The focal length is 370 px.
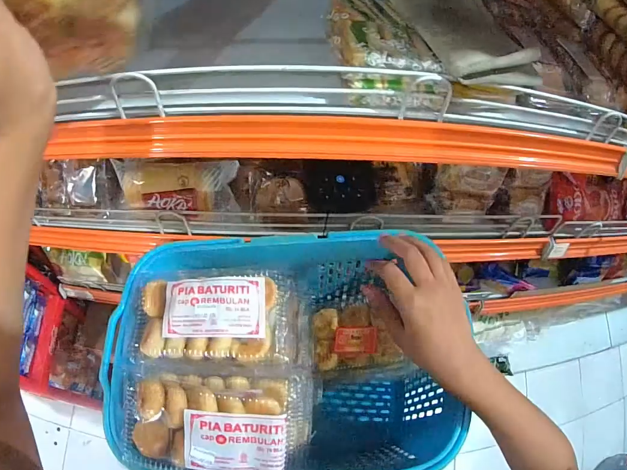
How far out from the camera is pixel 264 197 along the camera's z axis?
0.432 metres

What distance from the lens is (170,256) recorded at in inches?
16.39

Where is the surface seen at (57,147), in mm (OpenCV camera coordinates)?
(-232, -78, 272)

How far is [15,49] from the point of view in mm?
121

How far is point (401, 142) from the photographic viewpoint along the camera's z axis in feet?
1.059

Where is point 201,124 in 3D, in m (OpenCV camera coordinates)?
(-0.092, -0.092, 0.290)

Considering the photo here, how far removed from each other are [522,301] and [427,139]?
606 mm

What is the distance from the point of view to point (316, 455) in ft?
1.550

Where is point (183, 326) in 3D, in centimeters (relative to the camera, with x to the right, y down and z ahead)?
(-12.5, 9.3, 34.3)

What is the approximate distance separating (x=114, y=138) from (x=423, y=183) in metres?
0.381

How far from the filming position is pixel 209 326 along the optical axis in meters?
0.344

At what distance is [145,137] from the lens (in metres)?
0.285

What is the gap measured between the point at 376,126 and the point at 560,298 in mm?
784

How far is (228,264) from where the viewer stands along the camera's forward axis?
0.433 m

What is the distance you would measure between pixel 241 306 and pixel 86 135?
8.70 inches

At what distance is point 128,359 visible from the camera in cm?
34.2
